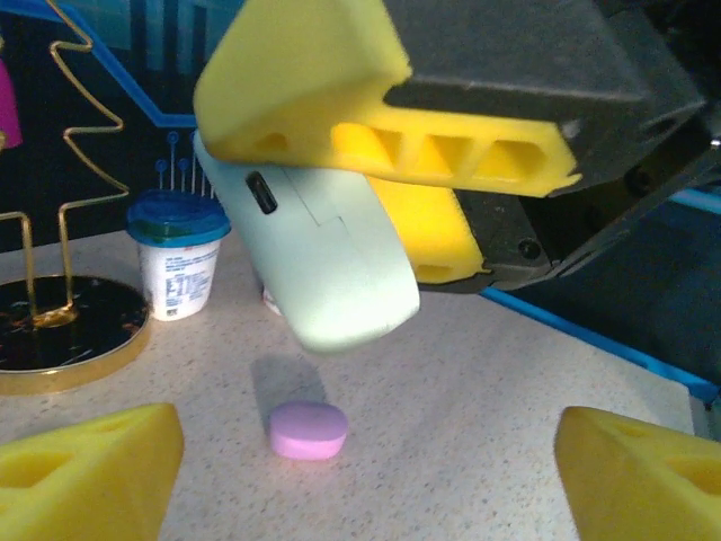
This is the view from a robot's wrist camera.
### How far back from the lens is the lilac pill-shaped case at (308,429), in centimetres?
31.6 cm.

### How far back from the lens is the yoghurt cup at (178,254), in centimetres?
40.1 cm.

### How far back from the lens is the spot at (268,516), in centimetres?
27.9 cm.

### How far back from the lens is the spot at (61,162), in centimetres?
50.5 cm.

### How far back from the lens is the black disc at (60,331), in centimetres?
36.2 cm.

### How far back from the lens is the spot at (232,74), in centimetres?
6.8 cm.

